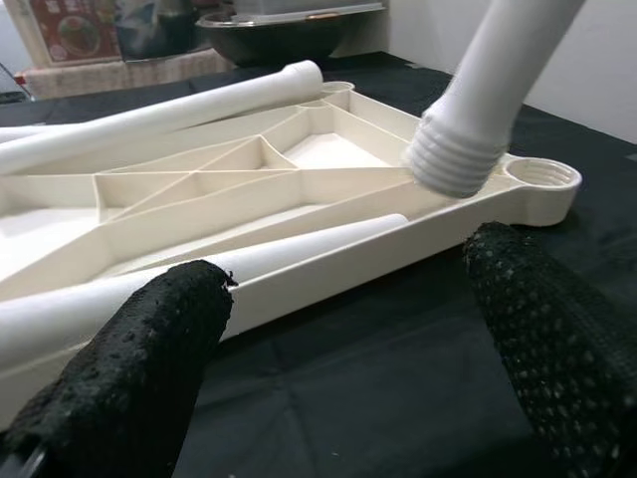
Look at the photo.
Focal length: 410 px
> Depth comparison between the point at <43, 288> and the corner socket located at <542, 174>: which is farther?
The corner socket located at <542, 174>
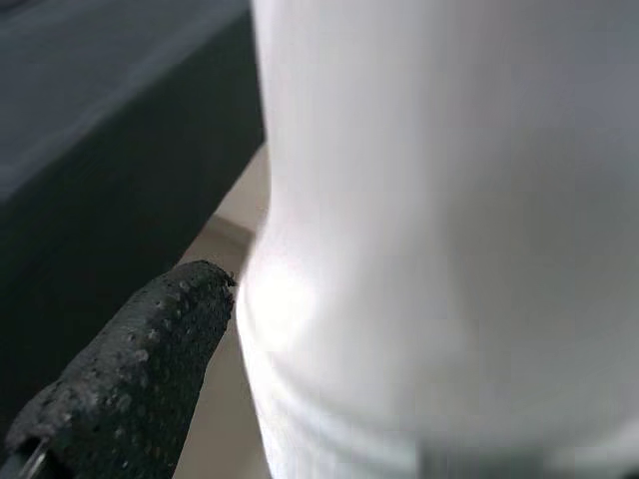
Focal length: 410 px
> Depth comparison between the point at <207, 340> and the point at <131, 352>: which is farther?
The point at <207, 340>
